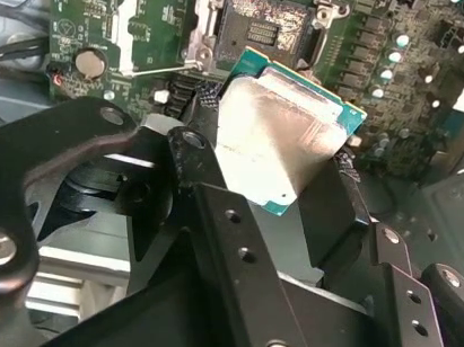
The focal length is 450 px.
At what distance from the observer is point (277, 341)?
0.064m

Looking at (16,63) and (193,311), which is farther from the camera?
(16,63)

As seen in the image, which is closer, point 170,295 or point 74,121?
point 170,295

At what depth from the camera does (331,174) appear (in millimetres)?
144

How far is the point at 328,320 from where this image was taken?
0.082 meters

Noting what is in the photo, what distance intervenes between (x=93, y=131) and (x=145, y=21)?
0.231 meters

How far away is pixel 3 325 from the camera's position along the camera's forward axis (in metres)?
0.061

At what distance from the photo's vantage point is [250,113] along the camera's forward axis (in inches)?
5.49

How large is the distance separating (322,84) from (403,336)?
0.880 feet

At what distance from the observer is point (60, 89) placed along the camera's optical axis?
1.098 feet

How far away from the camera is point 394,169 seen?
36.8 centimetres

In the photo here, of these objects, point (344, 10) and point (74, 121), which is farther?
point (344, 10)

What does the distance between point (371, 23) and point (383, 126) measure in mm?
86

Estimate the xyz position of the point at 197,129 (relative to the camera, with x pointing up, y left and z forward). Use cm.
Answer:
(1.2, 0.9, 12.1)

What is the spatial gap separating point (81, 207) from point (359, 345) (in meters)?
0.067

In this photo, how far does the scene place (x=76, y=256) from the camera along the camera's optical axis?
0.226m

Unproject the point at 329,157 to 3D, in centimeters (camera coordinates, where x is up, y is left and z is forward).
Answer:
(0.5, -3.2, 14.7)

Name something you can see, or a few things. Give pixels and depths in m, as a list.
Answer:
- cpu cover [150,25]: 0.304 m
